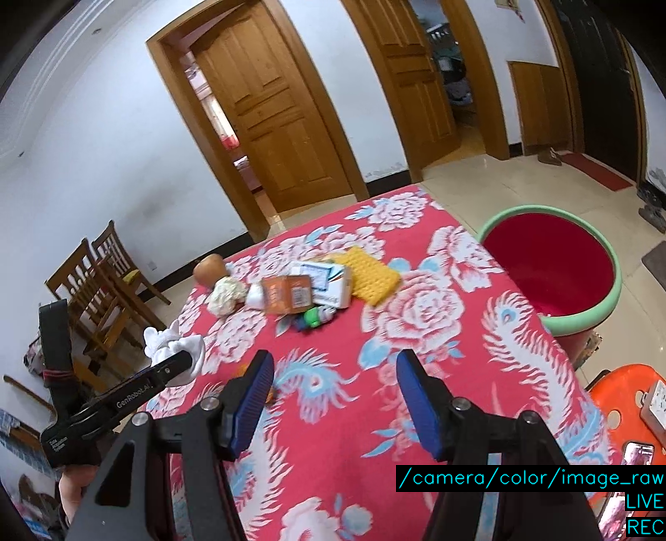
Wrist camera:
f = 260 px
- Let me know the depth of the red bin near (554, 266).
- roughly 34.3 cm
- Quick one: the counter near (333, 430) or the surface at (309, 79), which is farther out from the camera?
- the surface at (309, 79)
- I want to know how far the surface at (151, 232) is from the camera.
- roughly 180.1 cm
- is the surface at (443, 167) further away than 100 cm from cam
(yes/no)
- yes
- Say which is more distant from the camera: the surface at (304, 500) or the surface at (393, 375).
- the surface at (393, 375)
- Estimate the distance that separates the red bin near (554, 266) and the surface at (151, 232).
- roughly 254.2 cm
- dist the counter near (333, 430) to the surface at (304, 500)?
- roughly 7.0 cm
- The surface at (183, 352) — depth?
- roughly 21.2 cm
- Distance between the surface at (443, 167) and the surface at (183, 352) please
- roughly 221.8 cm
